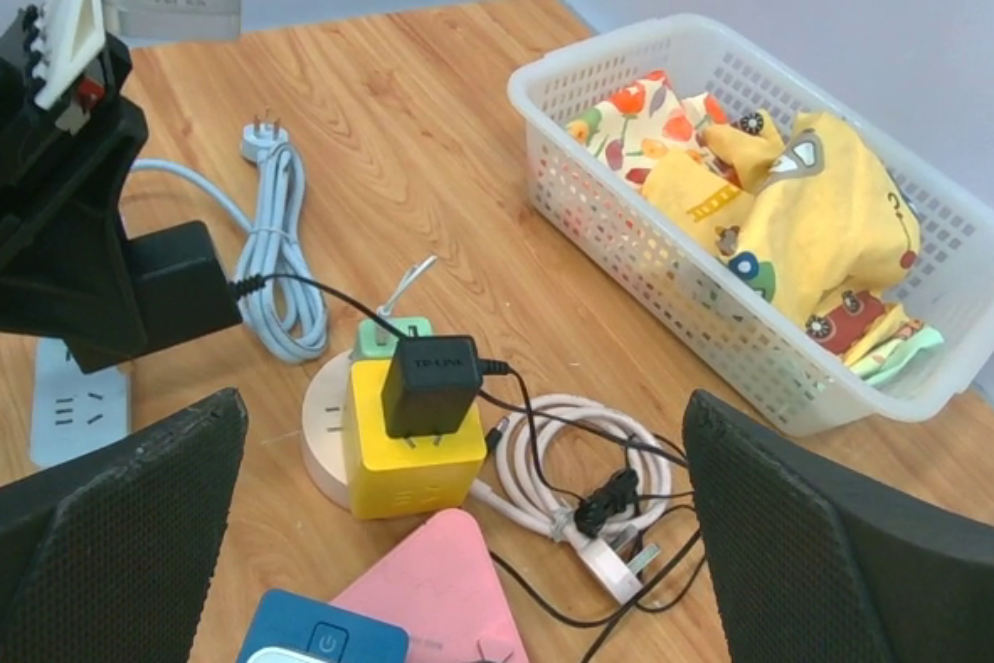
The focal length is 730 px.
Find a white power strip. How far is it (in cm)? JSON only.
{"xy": [79, 401], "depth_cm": 37.4}
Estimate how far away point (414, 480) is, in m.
0.341
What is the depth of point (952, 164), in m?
0.563
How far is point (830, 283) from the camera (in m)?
0.495
